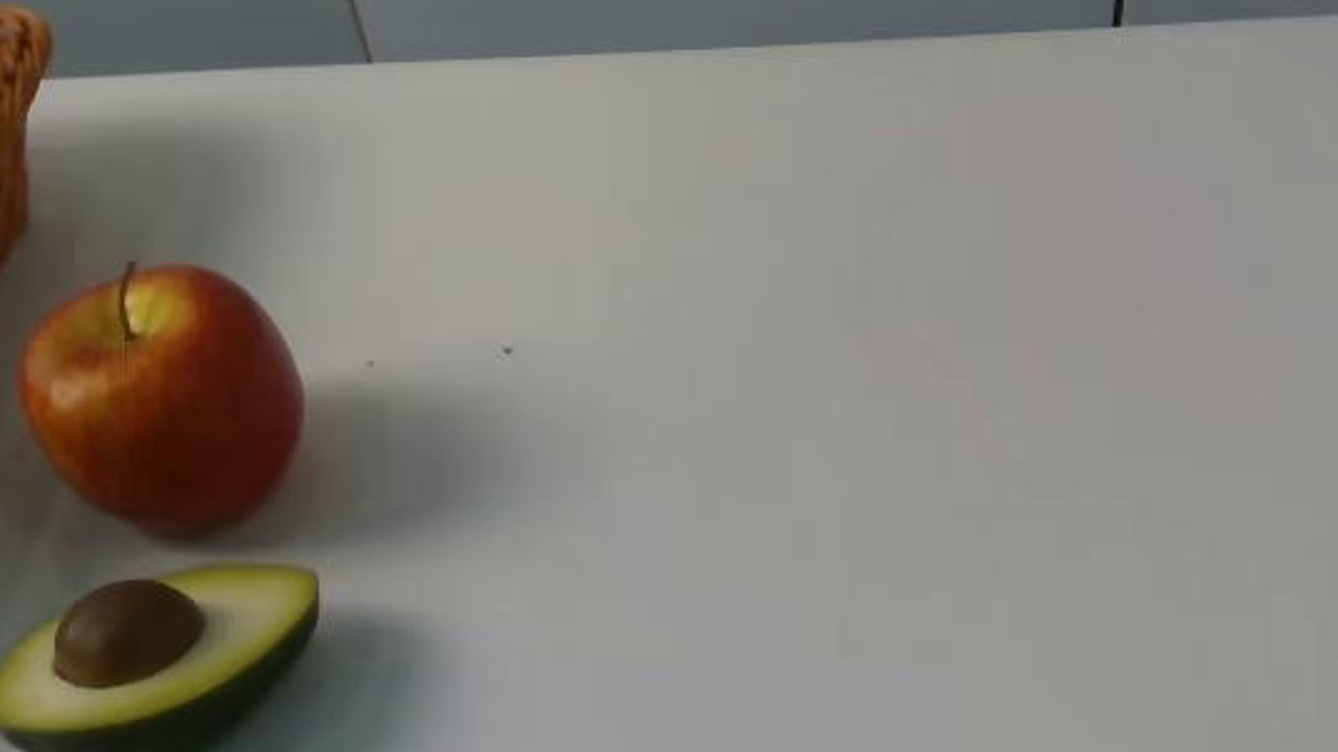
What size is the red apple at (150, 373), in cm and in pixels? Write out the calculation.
Physical size: about 8.4 cm
Edge pixels: (104, 284), (230, 524)
Apparent size = sqrt((230 - 104)^2 + (524 - 284)^2) = 271 px
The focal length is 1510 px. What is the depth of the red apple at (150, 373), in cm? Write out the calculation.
Depth = focal length * physical size / apparent size = 1510 * 8.4 / 271 = 46.8 cm
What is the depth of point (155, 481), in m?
0.473
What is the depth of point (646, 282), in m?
0.577
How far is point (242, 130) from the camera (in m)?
0.657
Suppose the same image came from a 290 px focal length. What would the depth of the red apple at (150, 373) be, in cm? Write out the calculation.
Depth = focal length * physical size / apparent size = 290 * 8.4 / 271 = 9.0 cm
